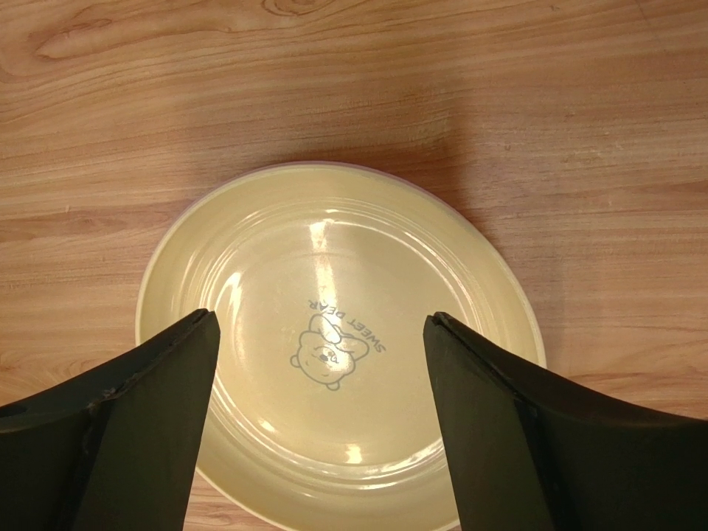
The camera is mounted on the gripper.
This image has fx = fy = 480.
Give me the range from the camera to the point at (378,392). Roughly 24.9 centimeters from the viewpoint.
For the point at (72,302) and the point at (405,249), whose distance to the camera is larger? Farther: the point at (72,302)
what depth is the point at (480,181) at Roughly 22.5 centimeters from the viewpoint.
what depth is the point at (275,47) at The camera is 21.8 centimeters from the point at (275,47).
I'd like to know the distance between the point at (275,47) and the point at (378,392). Estimated: 17.8 centimeters.
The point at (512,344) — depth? Close to 21.7 centimeters.
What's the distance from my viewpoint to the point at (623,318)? Close to 23.5 centimeters.
